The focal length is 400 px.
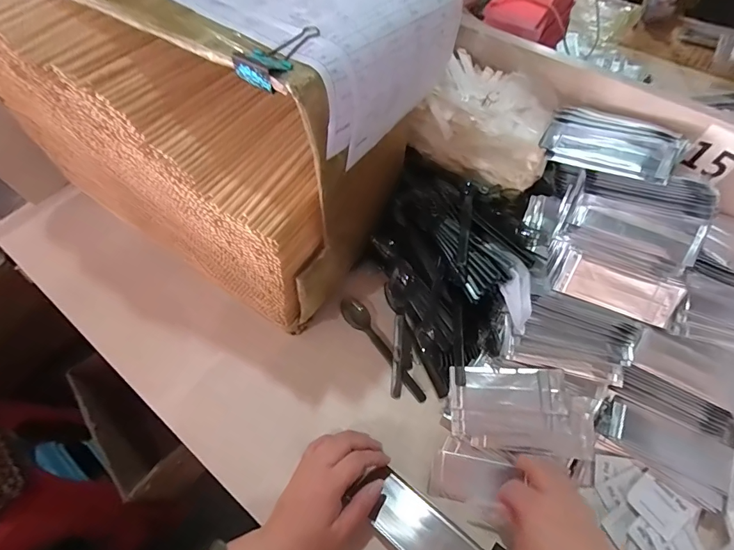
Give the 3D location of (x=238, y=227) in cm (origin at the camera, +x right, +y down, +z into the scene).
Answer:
(-12.4, -4.6, 38.3)

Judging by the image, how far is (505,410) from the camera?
0.444 meters

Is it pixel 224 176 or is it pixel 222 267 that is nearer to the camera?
pixel 224 176

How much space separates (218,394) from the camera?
50.0 cm

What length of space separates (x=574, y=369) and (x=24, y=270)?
0.793 metres

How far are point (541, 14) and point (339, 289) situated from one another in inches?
18.25

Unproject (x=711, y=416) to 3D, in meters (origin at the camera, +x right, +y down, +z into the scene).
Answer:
(0.359, 0.148, 0.416)

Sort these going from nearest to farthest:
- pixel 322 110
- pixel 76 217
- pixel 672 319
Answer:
1. pixel 322 110
2. pixel 672 319
3. pixel 76 217

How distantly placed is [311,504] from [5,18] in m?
0.552

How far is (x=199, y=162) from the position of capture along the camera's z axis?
38.5 cm

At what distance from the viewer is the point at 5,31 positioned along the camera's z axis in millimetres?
367

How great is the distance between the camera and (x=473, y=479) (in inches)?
17.26

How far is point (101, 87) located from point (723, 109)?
0.923 metres

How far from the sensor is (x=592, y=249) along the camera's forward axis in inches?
17.69

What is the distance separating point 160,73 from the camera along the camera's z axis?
39.0 centimetres

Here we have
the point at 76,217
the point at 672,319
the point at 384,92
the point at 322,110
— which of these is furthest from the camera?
the point at 76,217

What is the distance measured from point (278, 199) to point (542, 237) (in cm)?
32.5

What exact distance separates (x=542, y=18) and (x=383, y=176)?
314 mm

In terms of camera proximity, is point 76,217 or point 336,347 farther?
point 76,217

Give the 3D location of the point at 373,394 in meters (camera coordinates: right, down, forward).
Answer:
(0.008, 0.150, 0.500)

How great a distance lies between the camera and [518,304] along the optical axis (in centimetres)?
43.3

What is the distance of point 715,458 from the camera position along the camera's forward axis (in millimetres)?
408

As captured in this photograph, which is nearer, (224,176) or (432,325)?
(224,176)
